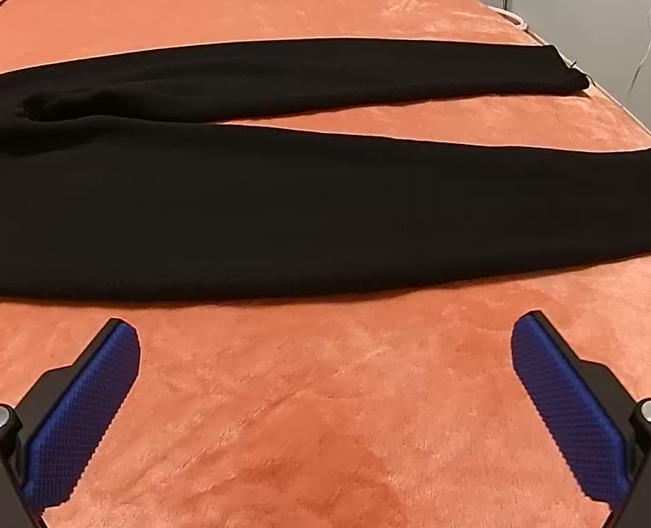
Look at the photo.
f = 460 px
### farther from camera: pixel (227, 19) or pixel (343, 209)?
pixel (227, 19)

### What is the depth value of pixel (640, 319)? Roughly is fine.
25 centimetres

### how much behind pixel (39, 266) is pixel (279, 79)
Roughly is fine.
18 centimetres

### distance from camera to pixel (188, 315)? Roughly is fine.
26 centimetres

### For this image, determine the depth of pixel (71, 271). Roughly is fine.
27 centimetres

### Give an estimate of the distance between pixel (71, 271) and pixel (227, 19). Roughly is fine.
52 centimetres

